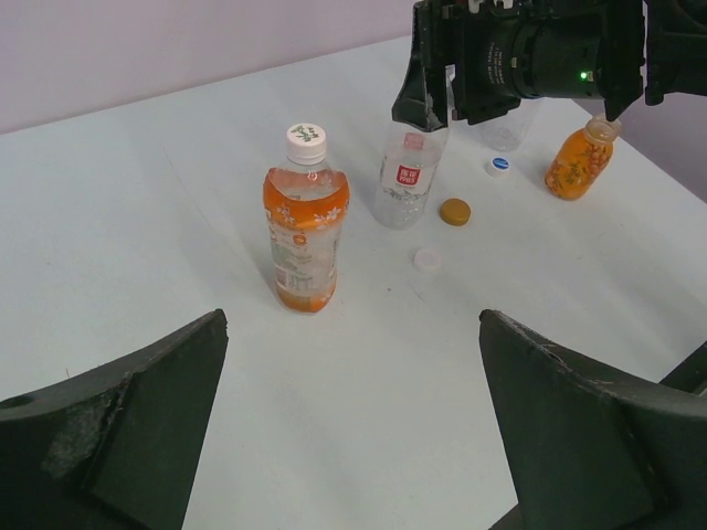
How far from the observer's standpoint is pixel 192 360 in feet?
0.390

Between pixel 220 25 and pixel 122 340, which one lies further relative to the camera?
pixel 220 25

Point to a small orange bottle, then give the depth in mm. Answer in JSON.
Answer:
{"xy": [580, 160], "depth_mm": 571}

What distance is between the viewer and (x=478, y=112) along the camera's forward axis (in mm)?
365

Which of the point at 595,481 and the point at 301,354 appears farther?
the point at 301,354

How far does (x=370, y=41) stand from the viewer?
80.6cm

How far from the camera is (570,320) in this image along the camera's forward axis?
512mm

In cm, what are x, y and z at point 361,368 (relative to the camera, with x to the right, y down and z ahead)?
(0.5, 10.4, 45.0)

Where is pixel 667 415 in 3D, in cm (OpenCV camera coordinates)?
(4.4, 2.1, 6.0)

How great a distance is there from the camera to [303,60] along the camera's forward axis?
75.4cm

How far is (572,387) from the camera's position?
0.085 m

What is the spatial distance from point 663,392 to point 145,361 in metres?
0.108

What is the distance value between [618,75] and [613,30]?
2.7 cm

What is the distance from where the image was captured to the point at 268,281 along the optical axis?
0.495 meters

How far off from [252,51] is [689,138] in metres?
0.728

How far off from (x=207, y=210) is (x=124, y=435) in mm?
490

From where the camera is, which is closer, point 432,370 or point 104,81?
point 432,370

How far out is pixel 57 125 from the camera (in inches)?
23.36
